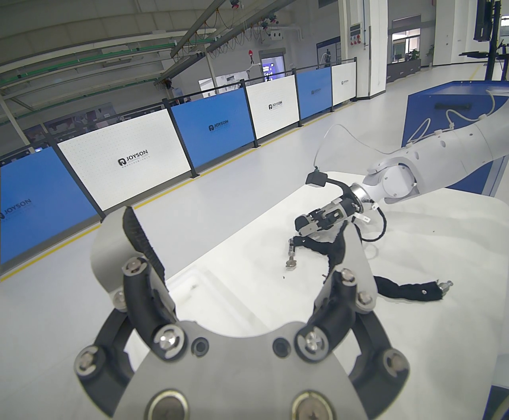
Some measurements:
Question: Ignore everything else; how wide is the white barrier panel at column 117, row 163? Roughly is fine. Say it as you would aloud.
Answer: thirty-six inches

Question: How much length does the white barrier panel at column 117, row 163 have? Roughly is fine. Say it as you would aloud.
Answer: fifty-four inches

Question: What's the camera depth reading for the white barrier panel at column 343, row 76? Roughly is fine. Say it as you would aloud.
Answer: one hundred seventy-seven inches

